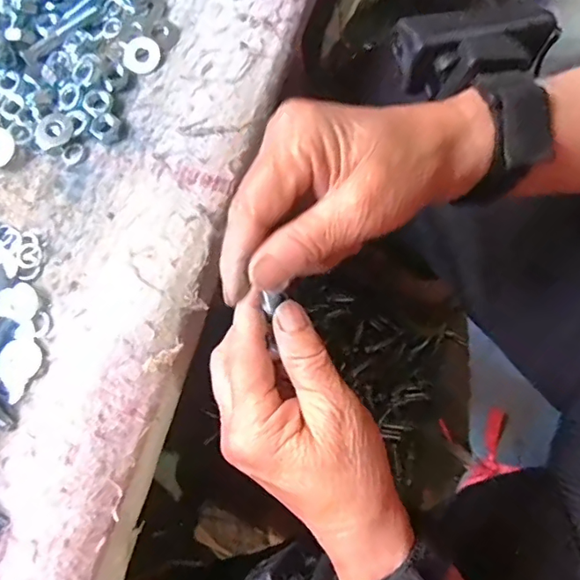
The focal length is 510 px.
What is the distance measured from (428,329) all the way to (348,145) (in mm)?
589

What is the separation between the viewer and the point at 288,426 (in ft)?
0.712

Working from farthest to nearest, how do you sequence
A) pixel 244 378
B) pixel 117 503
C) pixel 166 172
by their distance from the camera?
pixel 166 172 → pixel 117 503 → pixel 244 378

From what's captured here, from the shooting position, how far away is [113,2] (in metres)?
0.326

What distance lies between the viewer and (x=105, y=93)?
1.003 feet

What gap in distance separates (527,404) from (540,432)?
2.3cm

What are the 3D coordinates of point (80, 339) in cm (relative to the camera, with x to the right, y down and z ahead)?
(-11.0, 2.6, 26.8)

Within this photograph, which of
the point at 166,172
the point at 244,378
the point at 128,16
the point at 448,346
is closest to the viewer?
the point at 244,378

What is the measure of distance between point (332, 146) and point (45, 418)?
0.640 ft

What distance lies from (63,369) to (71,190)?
0.104m

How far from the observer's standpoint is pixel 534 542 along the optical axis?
1.156ft

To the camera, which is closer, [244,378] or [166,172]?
[244,378]

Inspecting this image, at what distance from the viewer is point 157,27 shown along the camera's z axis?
0.322 meters

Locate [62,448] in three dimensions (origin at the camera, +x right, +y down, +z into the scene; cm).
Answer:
(-11.2, 7.8, 25.1)

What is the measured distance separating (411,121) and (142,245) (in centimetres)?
15.6

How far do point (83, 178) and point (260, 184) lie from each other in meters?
0.147

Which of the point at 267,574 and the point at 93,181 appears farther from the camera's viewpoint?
the point at 93,181

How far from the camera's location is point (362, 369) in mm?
746

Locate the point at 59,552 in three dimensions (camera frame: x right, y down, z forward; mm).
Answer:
(-108, 123, 237)

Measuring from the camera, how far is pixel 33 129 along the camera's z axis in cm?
30.3

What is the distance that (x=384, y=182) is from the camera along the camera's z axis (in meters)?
0.201

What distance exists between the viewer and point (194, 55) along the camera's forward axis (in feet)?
1.029

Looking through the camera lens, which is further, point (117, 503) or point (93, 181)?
point (93, 181)
